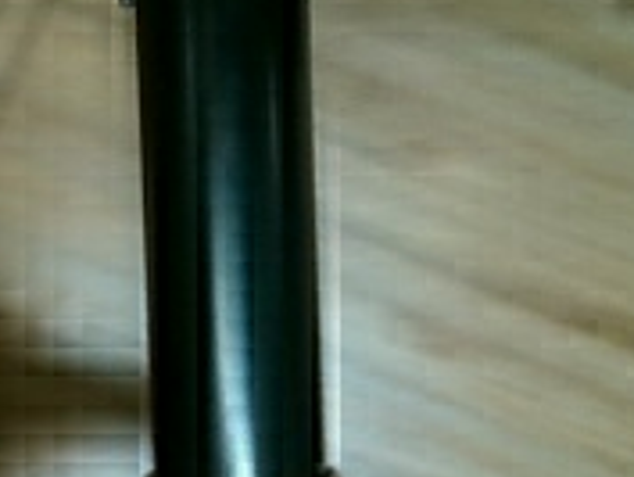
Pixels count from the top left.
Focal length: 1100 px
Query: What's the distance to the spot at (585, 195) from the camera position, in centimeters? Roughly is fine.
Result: About 21 centimeters.
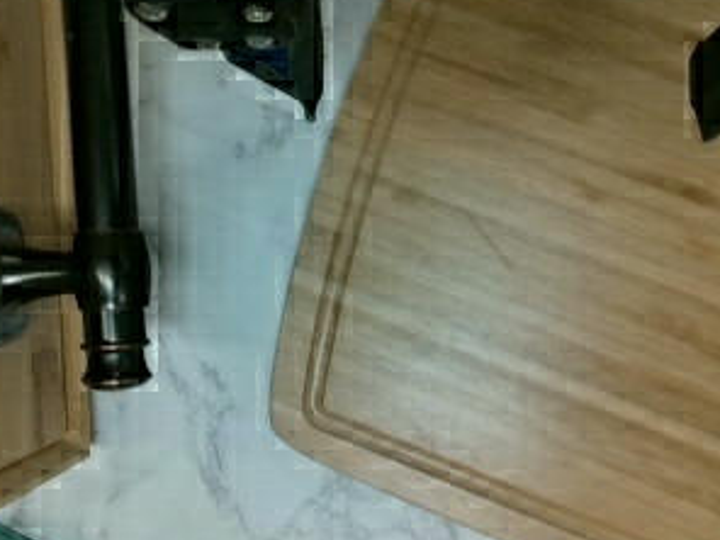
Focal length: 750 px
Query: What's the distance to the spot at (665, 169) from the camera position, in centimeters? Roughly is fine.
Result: About 32 centimeters.
